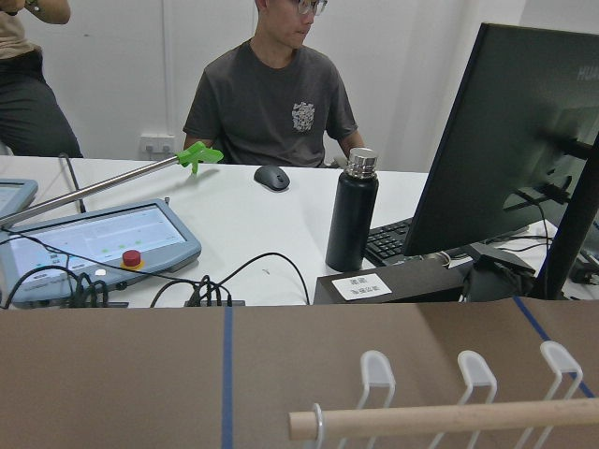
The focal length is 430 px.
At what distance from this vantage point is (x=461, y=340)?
0.529m

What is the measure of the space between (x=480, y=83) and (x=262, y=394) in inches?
16.29

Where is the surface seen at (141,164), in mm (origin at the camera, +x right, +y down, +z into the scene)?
(-405, -151, 1104)

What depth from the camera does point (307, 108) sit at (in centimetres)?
139.9

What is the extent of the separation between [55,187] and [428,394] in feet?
2.900

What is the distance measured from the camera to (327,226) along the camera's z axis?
36.96 inches

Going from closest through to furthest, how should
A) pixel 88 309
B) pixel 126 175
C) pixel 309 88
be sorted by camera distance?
1. pixel 88 309
2. pixel 126 175
3. pixel 309 88

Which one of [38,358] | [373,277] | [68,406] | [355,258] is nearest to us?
[68,406]

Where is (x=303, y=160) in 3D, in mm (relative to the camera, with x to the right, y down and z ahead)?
(10, -209, 1440)

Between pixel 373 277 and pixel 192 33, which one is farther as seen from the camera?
pixel 192 33

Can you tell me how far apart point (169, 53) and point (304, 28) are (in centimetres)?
113.8

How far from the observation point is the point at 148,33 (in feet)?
6.733

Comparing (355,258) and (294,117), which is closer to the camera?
(355,258)

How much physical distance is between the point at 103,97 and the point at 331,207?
1.663m

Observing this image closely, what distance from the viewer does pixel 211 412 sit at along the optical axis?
0.409m

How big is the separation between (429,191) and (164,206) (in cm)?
53.8

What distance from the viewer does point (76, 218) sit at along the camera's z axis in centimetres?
79.9

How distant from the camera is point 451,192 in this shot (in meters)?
0.582

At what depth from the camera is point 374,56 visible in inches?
90.90

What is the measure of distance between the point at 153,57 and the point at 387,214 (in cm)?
163.0

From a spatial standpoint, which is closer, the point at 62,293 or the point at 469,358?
the point at 469,358

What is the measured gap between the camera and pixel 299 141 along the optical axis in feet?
4.710

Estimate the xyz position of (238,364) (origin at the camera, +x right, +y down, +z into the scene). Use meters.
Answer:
(-0.067, 0.151, 0.462)
